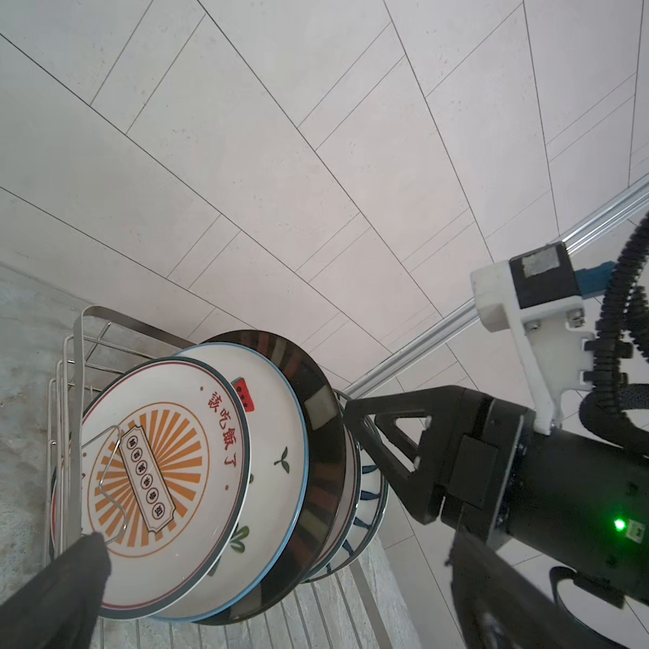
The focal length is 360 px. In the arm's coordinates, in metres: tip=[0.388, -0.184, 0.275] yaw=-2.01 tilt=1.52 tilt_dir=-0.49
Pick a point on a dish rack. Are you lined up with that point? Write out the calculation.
Dish rack: pixel (97, 357)
Going straight down, the gripper lands: below the image
Offset right in the image ~ -0.045 m
Offset up in the image ~ 0.319 m
Image right, in the arm's axes = (cos(yaw), sin(yaw)) = (cos(-2.01), sin(-2.01)) = (-0.425, -0.905)
Image up, in the arm's axes = (-sin(yaw), cos(yaw)) = (0.905, -0.425)
Move = offset right * image right + offset up * image up = -0.045 * (-0.425, -0.905) + 0.319 * (0.905, -0.425) = (0.308, -0.095) m
Goal = tip + move = (0.388, -0.184) + (0.308, -0.095) = (0.696, -0.279) m
Length of the move = sqrt(0.308**2 + (-0.095)**2) = 0.322 m
Lined up (within 0.02 m)? 0.322 >= 0.02, so no
